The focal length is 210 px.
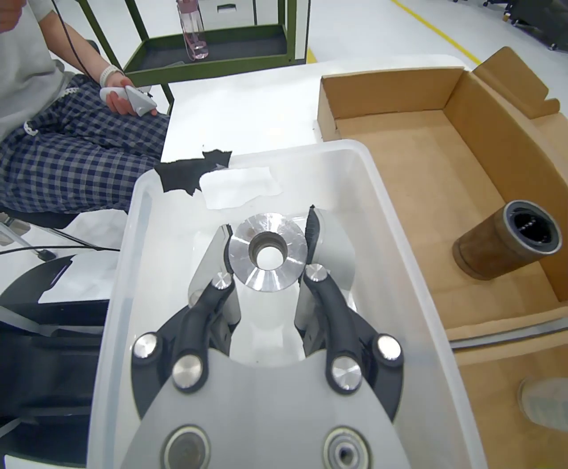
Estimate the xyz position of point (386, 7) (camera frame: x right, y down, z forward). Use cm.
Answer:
(128.3, -253.0, 219.6)

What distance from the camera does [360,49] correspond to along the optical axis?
1.693 meters

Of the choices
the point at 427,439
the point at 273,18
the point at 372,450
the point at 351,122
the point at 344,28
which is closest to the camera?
the point at 372,450

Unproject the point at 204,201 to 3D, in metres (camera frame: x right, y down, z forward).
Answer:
(-0.073, -0.026, 0.216)

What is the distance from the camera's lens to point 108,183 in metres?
0.408

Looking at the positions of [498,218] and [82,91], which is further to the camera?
[82,91]

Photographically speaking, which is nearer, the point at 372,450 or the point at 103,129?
the point at 372,450

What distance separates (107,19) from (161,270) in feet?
13.307

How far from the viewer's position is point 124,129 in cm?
46.7

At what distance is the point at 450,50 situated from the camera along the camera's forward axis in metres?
1.677

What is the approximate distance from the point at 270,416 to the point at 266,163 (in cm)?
16.6

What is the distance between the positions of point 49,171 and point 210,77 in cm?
61.8

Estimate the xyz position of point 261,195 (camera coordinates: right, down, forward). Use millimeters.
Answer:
(-16, -32, 217)

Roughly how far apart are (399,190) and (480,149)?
0.447 ft

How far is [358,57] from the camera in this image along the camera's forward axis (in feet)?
5.332

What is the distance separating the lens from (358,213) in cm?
18.9

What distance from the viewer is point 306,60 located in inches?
65.80

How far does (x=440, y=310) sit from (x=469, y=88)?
0.309 metres

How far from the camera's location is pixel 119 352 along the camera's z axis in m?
0.125

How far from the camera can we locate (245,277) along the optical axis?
0.332ft

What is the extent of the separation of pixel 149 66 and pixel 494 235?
3.783 feet

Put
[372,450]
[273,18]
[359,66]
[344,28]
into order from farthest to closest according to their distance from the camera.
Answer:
[344,28] > [273,18] > [359,66] > [372,450]

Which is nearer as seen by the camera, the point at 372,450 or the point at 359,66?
the point at 372,450
